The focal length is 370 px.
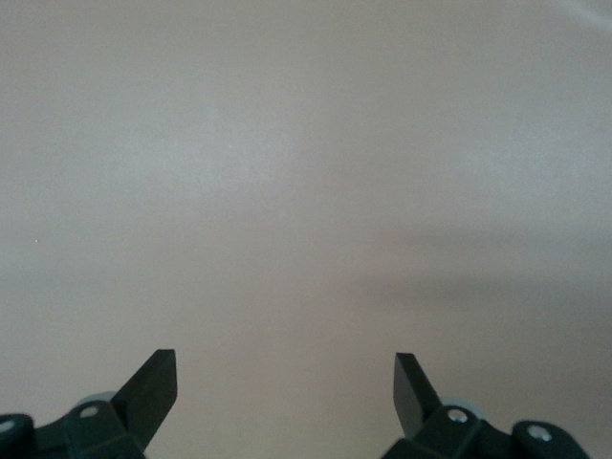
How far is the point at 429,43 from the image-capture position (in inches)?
22.86

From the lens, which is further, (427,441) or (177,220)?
(177,220)

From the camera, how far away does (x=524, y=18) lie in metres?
0.569

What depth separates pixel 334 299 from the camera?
2.070 ft

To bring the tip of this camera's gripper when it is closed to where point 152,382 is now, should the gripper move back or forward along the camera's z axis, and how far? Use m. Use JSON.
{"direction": "back", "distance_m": 0.037}

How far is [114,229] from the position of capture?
63.9 cm

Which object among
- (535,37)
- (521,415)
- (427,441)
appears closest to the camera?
(427,441)

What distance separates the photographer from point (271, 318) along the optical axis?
0.641 meters

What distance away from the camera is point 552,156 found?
58.8cm

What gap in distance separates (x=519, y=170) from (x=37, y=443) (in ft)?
2.174

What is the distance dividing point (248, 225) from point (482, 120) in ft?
1.364

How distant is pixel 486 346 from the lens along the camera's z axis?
0.625 m

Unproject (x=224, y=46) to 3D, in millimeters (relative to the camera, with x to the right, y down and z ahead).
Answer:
(-138, -304, 598)

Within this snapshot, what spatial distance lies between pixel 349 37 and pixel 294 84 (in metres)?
0.114

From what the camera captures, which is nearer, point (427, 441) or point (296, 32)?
point (427, 441)

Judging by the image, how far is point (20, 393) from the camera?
0.678 m

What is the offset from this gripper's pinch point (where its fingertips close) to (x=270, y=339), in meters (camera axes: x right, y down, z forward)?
(-0.057, 0.123, 0.480)

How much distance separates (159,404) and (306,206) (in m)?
0.497

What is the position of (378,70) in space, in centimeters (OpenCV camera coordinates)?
(11.0, -26.1, 58.9)

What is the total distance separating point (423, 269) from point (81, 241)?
1.939 feet

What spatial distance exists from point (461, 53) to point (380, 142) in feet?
0.610

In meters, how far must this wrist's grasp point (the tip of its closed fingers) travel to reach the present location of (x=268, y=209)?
0.472

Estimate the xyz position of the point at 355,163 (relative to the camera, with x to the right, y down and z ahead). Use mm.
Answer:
(76, -115, 606)

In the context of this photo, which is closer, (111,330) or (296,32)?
(296,32)

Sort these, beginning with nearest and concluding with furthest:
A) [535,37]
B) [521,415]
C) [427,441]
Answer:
[427,441]
[535,37]
[521,415]

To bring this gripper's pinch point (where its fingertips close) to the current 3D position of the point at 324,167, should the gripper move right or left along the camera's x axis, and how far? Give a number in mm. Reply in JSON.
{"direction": "right", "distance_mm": 36}

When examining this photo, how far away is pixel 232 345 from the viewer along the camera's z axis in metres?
0.649
